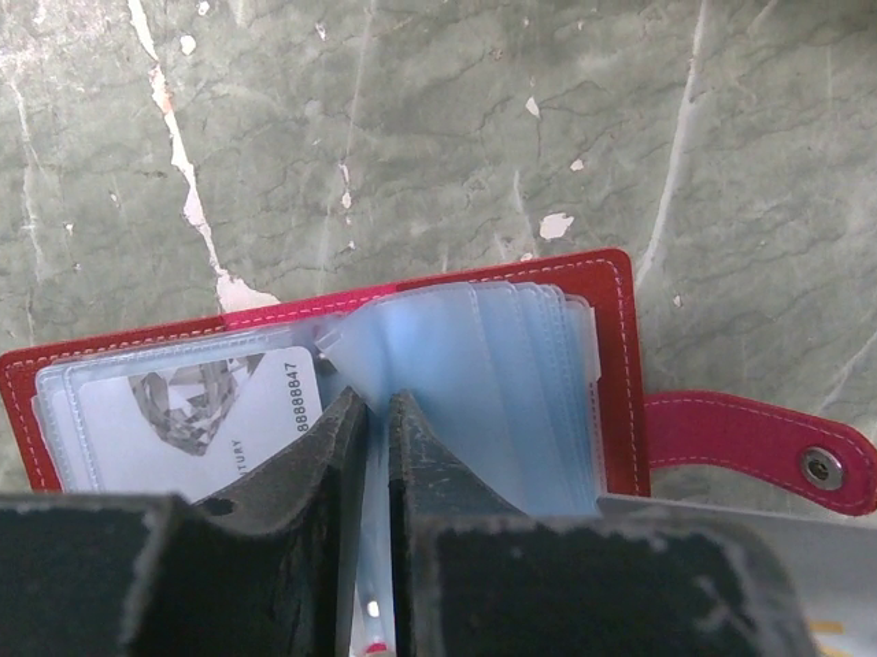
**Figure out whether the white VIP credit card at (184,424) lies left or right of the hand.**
left

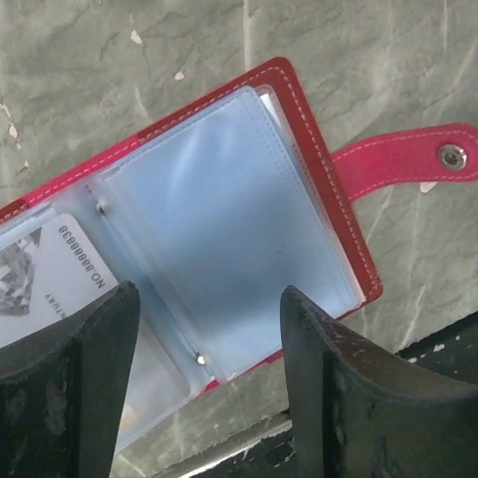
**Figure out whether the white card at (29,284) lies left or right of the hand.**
left

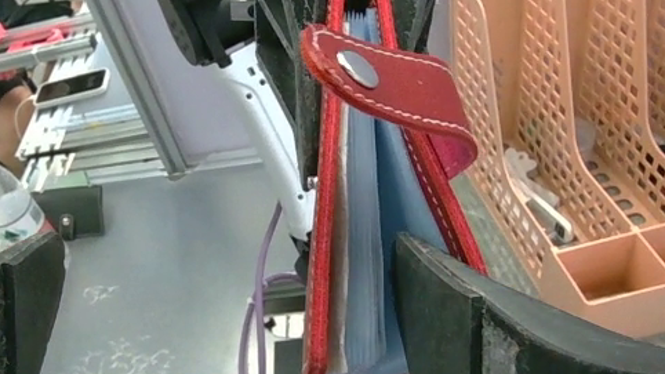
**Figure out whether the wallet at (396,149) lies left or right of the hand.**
right

